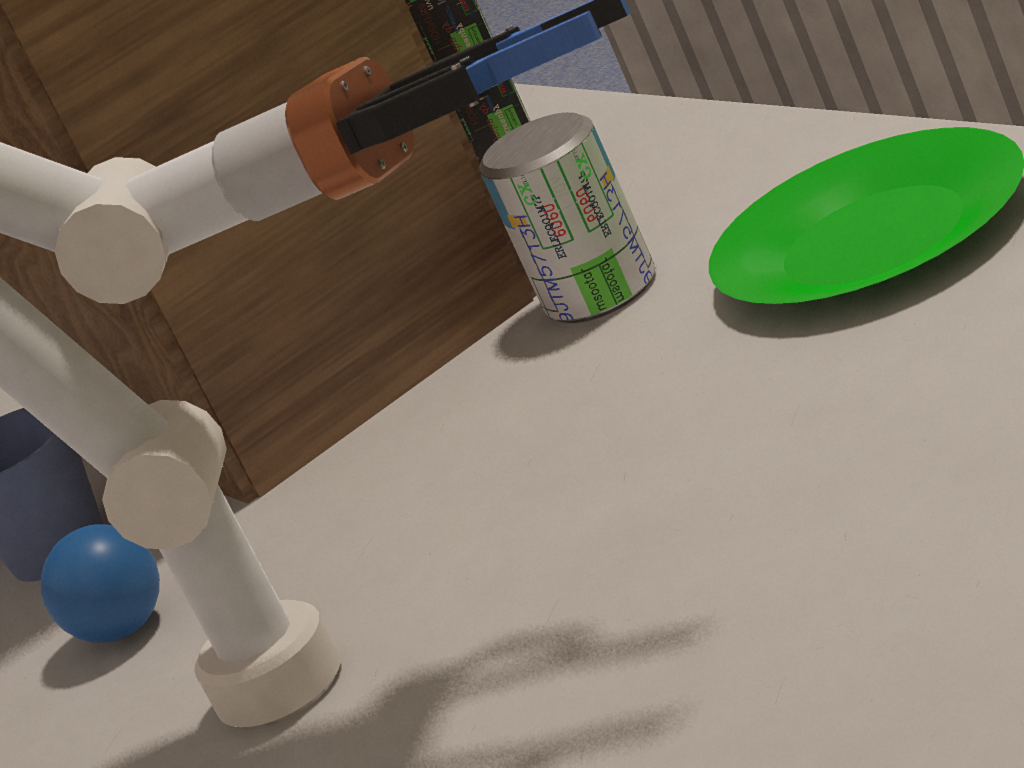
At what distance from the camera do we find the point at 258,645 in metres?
1.474

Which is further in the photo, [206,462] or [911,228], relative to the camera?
[911,228]

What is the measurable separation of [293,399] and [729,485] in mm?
335

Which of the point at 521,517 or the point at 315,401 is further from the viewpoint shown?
the point at 315,401

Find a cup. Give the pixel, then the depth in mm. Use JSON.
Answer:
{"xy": [38, 494], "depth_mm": 1719}

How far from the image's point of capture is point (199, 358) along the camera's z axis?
5.537ft

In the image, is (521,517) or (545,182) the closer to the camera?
(521,517)

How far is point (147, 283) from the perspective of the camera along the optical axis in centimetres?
141.7

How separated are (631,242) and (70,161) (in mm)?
344

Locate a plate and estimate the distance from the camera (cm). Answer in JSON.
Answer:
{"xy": [866, 215], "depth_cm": 171.0}

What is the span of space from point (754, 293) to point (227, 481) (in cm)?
33.8

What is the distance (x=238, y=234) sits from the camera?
1.690 meters

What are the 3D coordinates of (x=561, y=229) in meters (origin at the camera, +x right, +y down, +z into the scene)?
(0.030, -0.092, 1.719)

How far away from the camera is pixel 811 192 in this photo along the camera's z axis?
1749mm

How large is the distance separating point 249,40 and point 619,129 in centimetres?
40.3

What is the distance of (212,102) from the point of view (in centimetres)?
166.8

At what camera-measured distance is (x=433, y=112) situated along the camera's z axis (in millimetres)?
1316

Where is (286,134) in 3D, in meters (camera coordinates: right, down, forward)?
(-0.107, -0.119, 1.373)

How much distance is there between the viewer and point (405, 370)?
5.798ft
